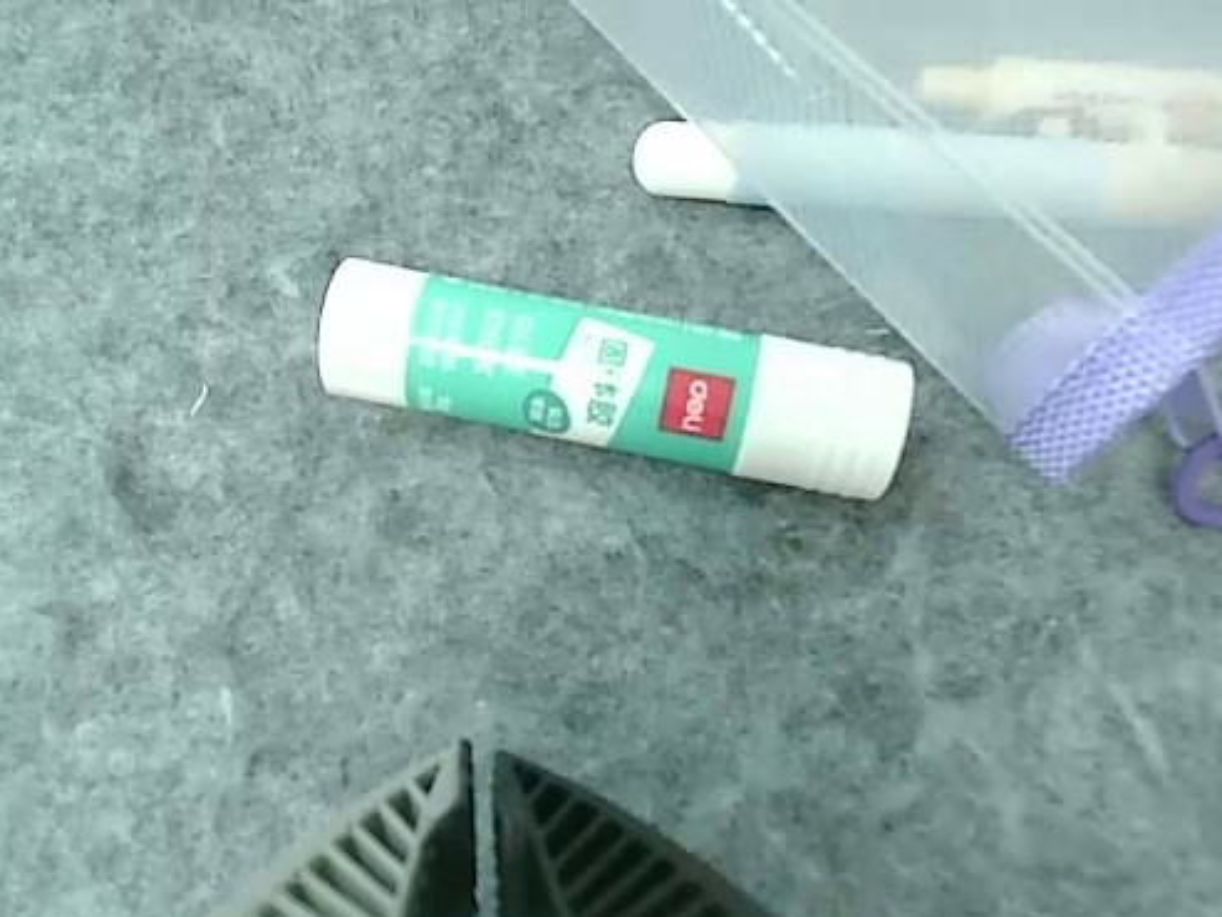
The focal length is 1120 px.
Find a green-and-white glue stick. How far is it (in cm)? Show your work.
Pixel: (757, 407)
Edges: (321, 326), (906, 434)
Size in the image = √((906 − 321)² + (434 − 326)²) = 595 px
Physical size ≈ 8.0 cm
Depth = focal length × physical size ÷ size in the image = 1120 × 8.0 ÷ 595 = 15.1 cm
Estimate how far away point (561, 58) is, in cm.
18.9
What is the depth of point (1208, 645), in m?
0.156
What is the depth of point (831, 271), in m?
0.176
